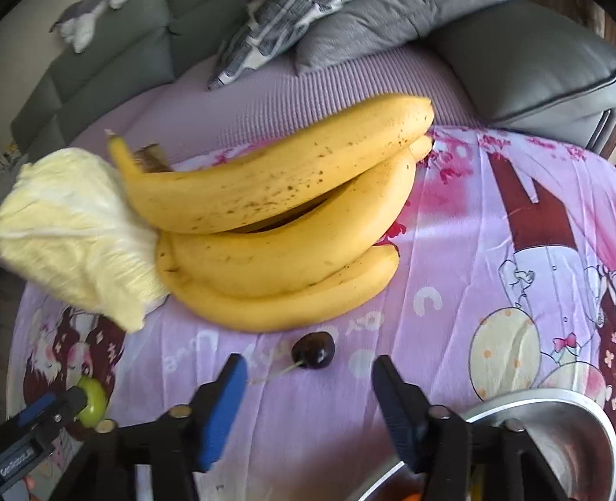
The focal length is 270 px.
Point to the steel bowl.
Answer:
[566,413]

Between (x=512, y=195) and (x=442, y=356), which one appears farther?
(x=512, y=195)

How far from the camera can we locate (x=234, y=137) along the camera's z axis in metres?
0.323

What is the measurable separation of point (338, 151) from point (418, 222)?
10.6 cm

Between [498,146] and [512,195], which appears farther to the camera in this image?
[498,146]

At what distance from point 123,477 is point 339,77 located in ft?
1.385

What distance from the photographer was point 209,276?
0.490ft

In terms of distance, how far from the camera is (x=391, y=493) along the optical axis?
104 mm

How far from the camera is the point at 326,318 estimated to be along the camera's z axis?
17.2 centimetres

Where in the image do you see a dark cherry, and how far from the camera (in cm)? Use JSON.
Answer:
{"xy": [313, 350], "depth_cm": 15.0}

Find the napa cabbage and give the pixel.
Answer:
[68, 237]

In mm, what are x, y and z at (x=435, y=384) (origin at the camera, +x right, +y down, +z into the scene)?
(77, 78, 135)

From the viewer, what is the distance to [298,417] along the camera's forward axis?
14.7 cm

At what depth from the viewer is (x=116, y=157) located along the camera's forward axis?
0.405ft

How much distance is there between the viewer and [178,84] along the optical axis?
53.7 cm

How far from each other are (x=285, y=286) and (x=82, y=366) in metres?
0.274

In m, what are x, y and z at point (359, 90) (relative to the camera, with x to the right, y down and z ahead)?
(0.066, -0.211, 0.305)

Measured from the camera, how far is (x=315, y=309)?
0.167m

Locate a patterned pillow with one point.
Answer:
[283,16]

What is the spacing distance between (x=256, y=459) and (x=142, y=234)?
0.169 metres

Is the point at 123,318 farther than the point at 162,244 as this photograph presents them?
No
